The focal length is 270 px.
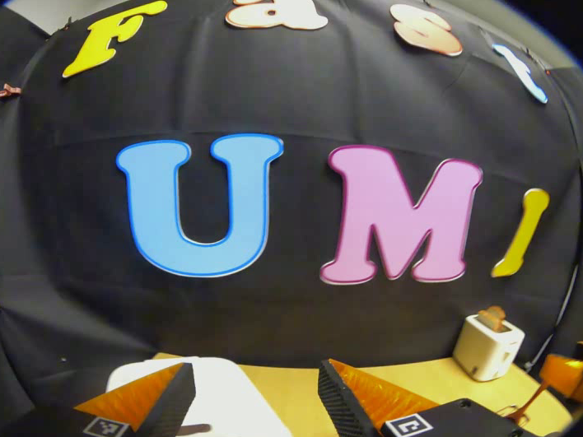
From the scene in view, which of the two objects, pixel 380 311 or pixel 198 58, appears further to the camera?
pixel 380 311

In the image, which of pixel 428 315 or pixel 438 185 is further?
pixel 428 315

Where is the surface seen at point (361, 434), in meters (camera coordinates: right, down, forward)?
(0.031, 0.087, 0.063)

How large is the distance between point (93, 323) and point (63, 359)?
0.587 ft

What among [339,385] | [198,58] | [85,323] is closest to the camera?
[339,385]

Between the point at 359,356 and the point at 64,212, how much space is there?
2.788 feet

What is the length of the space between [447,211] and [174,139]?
22.33 inches

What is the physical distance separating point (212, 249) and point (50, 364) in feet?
2.094

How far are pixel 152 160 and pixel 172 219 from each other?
13.7 centimetres

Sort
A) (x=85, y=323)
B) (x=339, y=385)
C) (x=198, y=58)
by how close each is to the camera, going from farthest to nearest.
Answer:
(x=85, y=323) > (x=198, y=58) > (x=339, y=385)

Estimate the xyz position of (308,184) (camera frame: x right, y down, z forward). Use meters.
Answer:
(0.032, -0.070, 0.478)

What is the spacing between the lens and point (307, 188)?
47.9 cm

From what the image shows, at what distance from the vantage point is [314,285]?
524 millimetres

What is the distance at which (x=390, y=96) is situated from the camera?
44.8cm

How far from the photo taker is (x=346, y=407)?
0.270ft

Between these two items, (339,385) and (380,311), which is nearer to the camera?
(339,385)

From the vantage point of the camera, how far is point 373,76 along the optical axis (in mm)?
441

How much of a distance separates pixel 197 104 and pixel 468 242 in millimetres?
659

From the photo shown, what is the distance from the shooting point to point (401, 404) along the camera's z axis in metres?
0.077

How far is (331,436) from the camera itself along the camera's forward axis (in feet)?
1.147

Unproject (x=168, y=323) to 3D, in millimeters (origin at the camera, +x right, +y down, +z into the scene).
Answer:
(-293, 286, 538)

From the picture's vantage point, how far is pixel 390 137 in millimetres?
462

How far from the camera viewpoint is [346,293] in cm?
53.2
